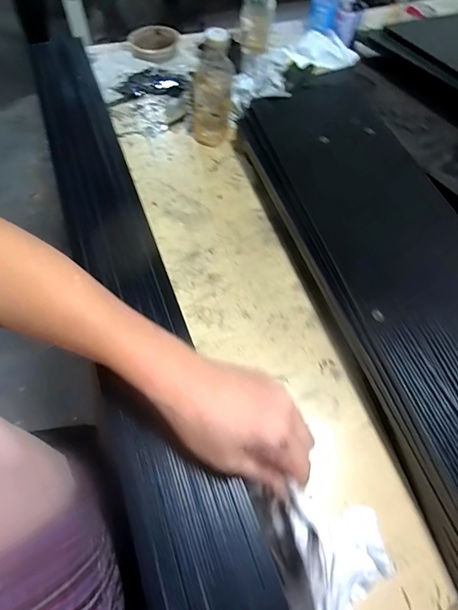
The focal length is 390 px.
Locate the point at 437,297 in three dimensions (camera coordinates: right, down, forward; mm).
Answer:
(287, -13, 553)

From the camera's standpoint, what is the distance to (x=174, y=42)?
95.6cm

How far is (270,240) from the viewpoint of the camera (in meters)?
0.686

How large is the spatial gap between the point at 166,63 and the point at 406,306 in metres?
0.849

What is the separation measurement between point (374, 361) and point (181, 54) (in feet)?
2.898

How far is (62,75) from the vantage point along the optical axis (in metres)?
0.544

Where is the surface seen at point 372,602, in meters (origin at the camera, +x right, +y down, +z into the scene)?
(0.154, 0.321, 0.455)

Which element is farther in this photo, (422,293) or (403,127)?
(403,127)

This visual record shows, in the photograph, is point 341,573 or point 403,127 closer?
point 341,573

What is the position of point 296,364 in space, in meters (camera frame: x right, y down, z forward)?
(0.096, 0.084, 0.574)

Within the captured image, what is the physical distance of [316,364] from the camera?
0.574 m

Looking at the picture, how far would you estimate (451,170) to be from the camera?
0.651 m

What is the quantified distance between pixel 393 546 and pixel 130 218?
48.5 centimetres

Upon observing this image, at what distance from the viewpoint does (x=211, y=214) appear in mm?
709

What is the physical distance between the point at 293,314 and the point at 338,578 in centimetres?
37.4

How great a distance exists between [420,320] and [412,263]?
8.0cm

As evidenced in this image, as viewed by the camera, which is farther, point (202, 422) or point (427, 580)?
point (427, 580)

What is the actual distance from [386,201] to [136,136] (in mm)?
528

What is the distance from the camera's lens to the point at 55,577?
0.719 ft

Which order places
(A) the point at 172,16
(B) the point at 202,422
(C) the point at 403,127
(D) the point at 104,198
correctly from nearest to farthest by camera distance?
(B) the point at 202,422
(D) the point at 104,198
(C) the point at 403,127
(A) the point at 172,16

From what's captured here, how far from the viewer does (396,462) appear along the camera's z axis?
0.529 meters

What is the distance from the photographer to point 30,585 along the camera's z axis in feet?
0.668

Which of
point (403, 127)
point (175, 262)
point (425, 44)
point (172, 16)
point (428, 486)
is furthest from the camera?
point (172, 16)
